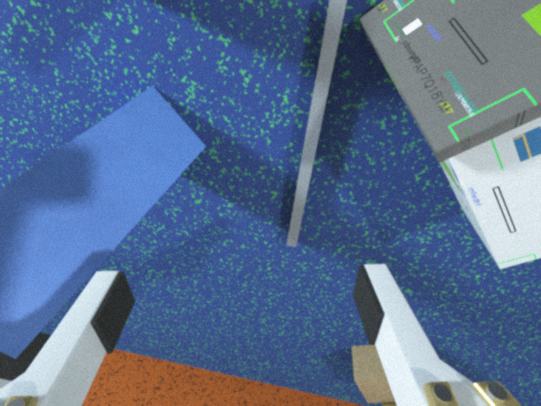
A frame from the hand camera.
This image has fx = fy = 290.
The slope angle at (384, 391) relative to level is 0°.
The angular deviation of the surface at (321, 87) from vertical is 90°.
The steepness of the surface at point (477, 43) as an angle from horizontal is 54°.
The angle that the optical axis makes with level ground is 53°.
